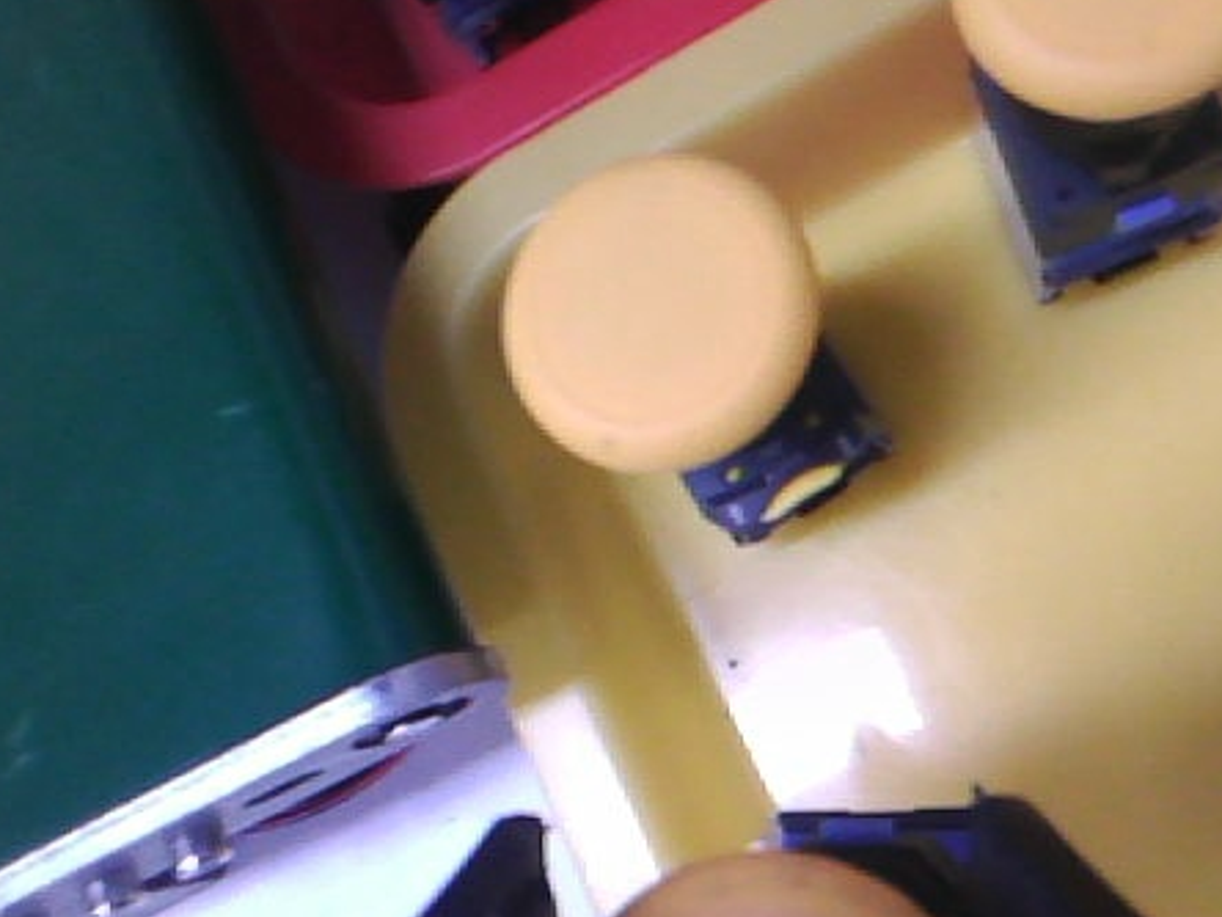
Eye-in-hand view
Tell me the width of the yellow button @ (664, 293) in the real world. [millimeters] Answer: ~37 millimeters
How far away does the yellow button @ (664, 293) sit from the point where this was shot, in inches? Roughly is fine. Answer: ~6 inches
